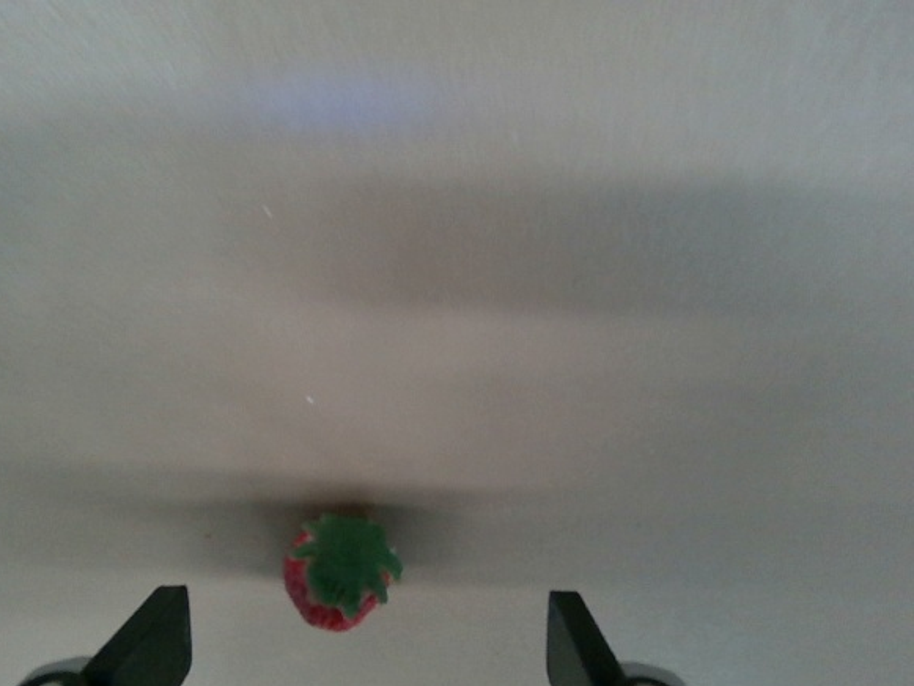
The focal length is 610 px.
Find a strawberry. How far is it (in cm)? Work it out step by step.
Pixel: (342, 565)
Edges: (291, 595), (387, 545)
Size in pixels = sqrt((387 - 291)**2 + (595 - 545)**2) = 108 px
Actual size ~ 3.0 cm
Depth = focal length * actual size / size in pixels = 610 * 3.0 / 108 = 16.9 cm
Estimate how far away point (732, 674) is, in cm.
22.3
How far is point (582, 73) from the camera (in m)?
0.141
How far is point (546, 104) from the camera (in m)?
0.143
